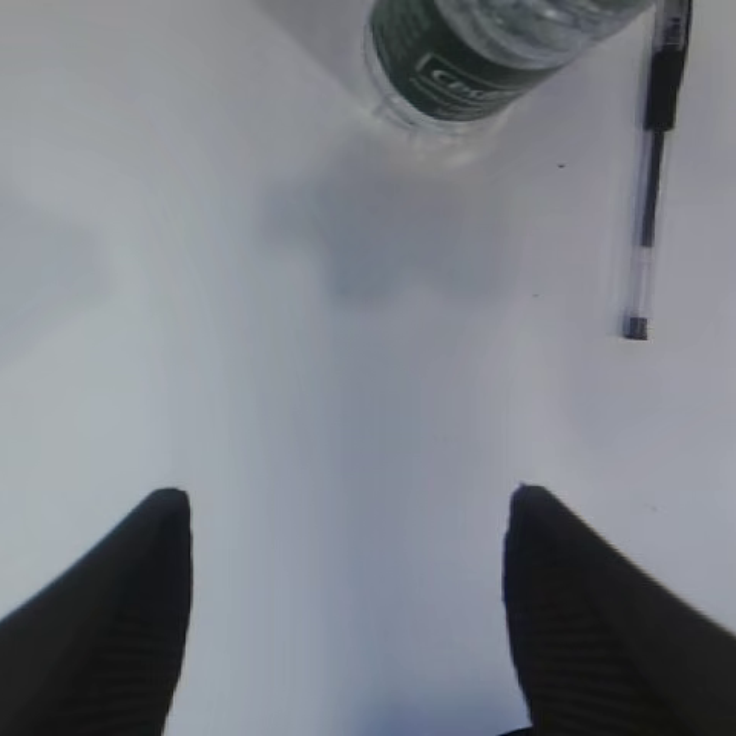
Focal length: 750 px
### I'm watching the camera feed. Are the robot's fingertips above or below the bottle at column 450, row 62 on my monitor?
below

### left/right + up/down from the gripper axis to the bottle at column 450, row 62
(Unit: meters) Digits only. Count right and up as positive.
0.029, 0.070

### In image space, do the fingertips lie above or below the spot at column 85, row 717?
above

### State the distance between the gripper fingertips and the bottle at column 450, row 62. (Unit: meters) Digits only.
0.149

